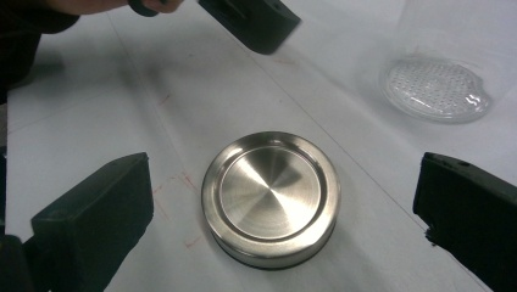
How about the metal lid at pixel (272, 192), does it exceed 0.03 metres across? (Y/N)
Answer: Y.
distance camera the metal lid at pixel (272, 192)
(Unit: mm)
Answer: I'd say 136 millimetres.
